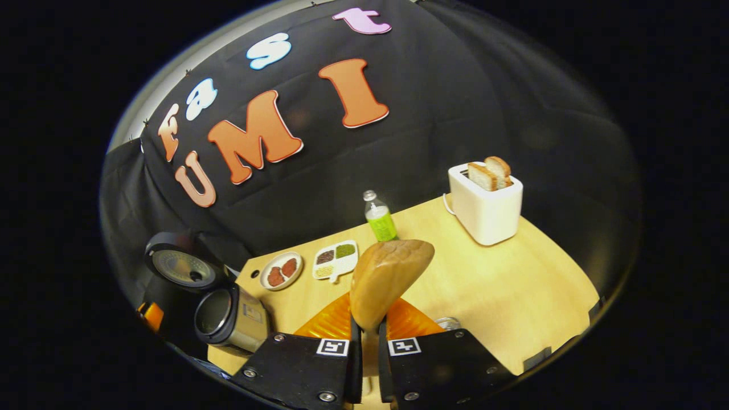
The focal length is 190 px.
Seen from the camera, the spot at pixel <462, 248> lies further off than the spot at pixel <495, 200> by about 4.5 in.
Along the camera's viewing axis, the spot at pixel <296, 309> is 16.5 in out.
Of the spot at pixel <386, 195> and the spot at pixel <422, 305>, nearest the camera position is the spot at pixel <422, 305>.
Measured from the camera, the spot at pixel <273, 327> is 14.3 in away.
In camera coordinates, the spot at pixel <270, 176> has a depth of 24.7 in.
